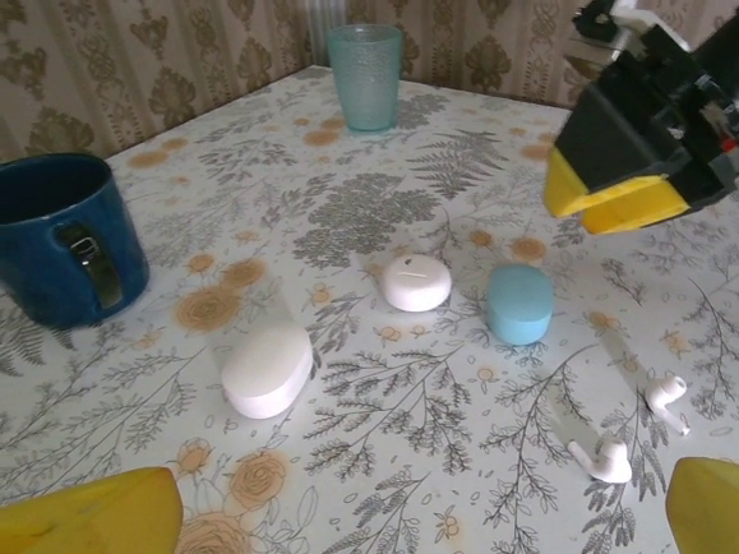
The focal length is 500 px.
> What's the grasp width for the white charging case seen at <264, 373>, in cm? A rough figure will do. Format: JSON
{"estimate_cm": 4}
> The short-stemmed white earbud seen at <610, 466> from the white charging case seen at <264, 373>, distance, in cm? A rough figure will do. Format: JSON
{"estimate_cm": 18}
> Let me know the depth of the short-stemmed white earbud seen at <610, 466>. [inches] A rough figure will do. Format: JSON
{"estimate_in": 9}
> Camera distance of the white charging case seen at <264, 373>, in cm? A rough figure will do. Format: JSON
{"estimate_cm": 27}
